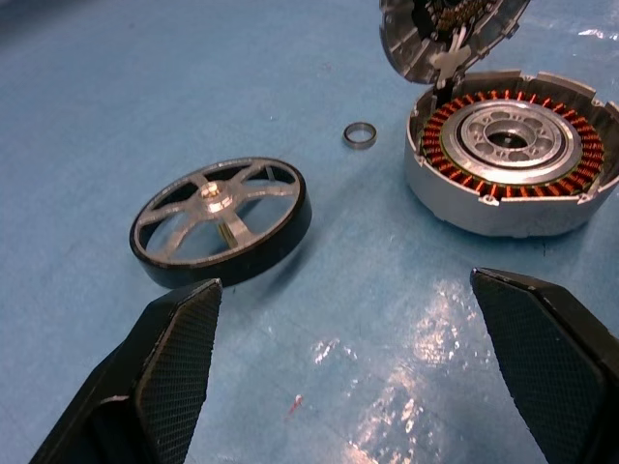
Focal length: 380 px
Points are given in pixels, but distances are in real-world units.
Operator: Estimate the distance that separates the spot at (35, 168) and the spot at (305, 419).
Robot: 9.1 inches
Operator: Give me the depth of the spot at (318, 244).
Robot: 7.4 inches
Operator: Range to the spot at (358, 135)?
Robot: 9.0 inches
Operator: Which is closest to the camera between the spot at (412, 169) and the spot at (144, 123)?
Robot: the spot at (412, 169)
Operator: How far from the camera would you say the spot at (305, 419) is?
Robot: 5.7 inches
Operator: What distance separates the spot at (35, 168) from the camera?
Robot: 9.5 inches
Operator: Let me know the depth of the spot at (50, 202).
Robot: 8.8 inches
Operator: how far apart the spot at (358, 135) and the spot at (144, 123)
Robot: 5.8 inches
